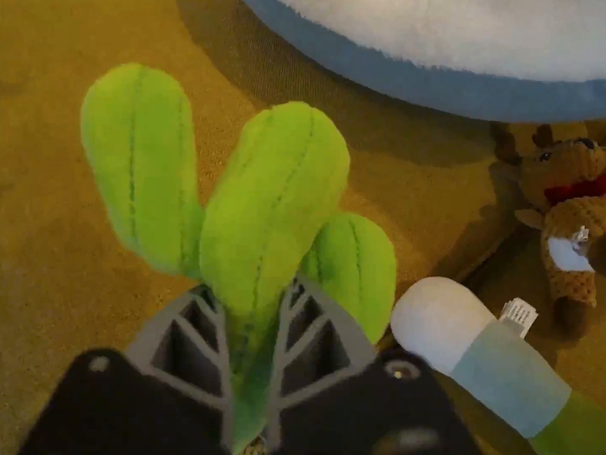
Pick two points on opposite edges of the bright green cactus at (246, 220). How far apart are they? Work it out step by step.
True size ≈ 5.9 cm
Opposite edges: (158, 269), (349, 164)
Size in the image = √((349 − 158)² + (269 − 164)²) = 218 px
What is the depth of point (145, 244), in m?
0.102
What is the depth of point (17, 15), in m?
0.395
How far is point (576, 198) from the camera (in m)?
0.264
